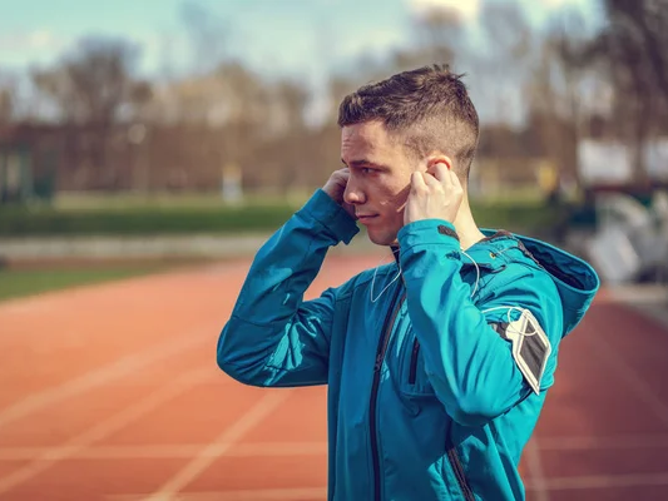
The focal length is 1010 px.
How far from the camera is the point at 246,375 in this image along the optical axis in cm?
241

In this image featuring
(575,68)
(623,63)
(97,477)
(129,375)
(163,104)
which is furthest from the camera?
(163,104)

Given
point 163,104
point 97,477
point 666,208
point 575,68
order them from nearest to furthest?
point 97,477, point 666,208, point 575,68, point 163,104

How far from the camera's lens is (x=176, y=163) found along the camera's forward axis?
72014 millimetres

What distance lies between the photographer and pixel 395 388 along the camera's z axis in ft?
6.85

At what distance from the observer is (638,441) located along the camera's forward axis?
311 inches

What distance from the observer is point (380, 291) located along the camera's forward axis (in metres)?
2.29

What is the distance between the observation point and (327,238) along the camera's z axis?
2410 millimetres

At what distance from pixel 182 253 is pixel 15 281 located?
10434mm

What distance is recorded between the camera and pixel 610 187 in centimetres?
3839

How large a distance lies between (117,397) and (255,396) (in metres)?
1.38

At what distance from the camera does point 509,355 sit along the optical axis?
1.94 metres

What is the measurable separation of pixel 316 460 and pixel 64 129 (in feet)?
224

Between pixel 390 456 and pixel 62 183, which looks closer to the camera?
pixel 390 456

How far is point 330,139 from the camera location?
69.2 metres

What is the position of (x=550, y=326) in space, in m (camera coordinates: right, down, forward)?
(0.44, 0.15, 2.06)

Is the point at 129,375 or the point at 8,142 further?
the point at 8,142

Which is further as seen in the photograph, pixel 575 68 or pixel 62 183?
pixel 62 183

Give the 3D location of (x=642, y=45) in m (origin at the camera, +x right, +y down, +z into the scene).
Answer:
(7.23, -4.81, 23.73)

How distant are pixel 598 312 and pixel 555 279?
620 inches

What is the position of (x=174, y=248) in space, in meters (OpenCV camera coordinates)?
(-5.52, -0.07, 35.01)

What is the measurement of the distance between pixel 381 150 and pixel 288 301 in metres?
0.45

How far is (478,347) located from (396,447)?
0.30 m
